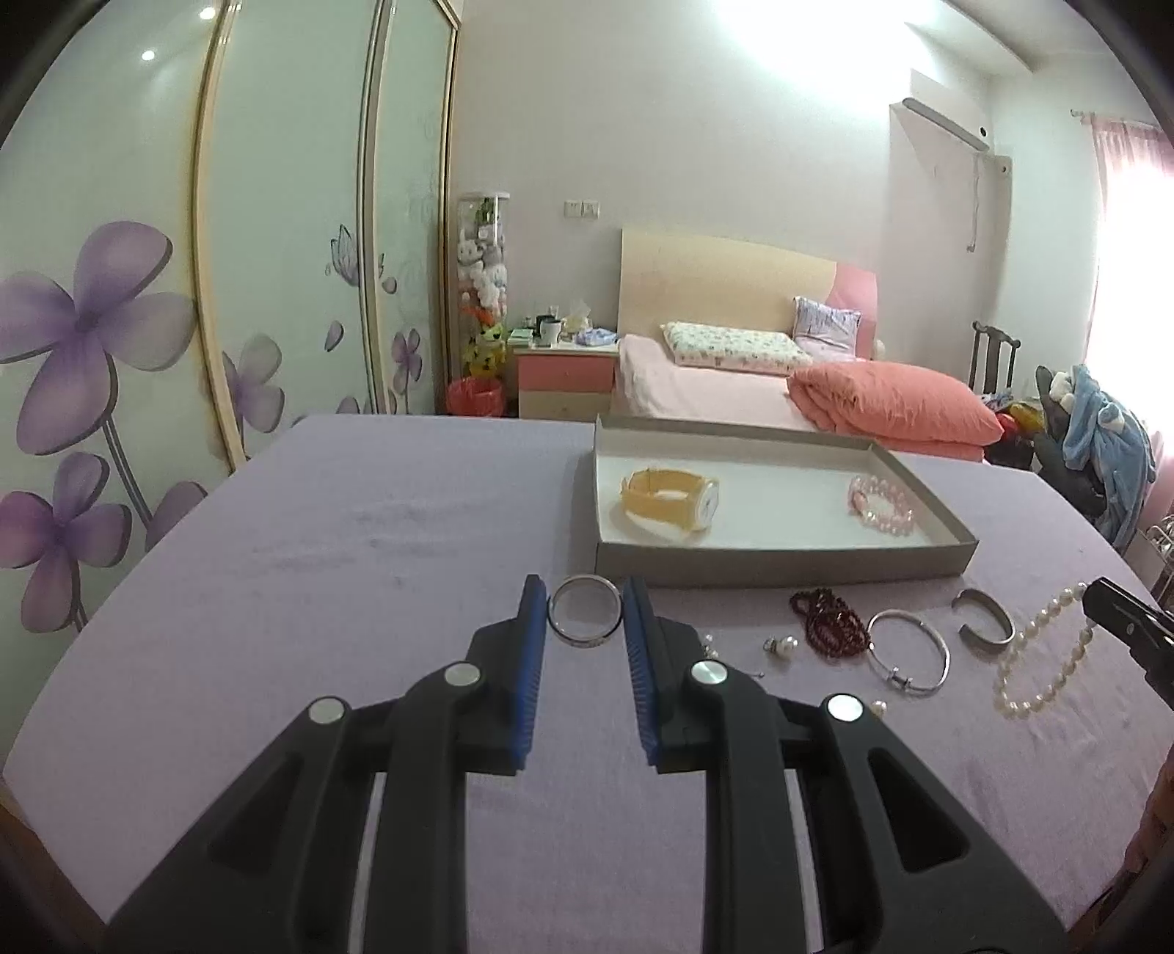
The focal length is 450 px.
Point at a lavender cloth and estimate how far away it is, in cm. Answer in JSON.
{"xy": [348, 564], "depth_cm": 28.0}
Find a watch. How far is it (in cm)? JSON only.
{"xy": [682, 498], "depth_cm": 31.5}
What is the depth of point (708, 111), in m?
1.64
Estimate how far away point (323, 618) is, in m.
0.23
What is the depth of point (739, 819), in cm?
4.2
